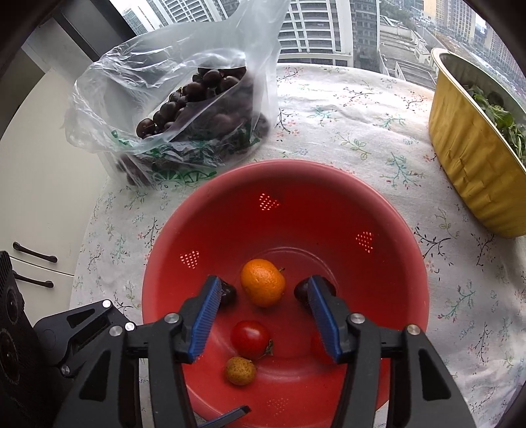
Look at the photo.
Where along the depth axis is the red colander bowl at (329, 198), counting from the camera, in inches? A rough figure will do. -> 5 in
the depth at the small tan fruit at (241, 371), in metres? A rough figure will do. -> 0.12 m
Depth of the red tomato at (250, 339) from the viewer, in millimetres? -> 132 mm
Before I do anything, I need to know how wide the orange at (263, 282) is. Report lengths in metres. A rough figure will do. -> 0.03 m
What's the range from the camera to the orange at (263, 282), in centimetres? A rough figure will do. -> 14 cm
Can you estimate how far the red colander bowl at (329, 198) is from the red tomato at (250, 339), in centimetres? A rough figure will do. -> 12 cm
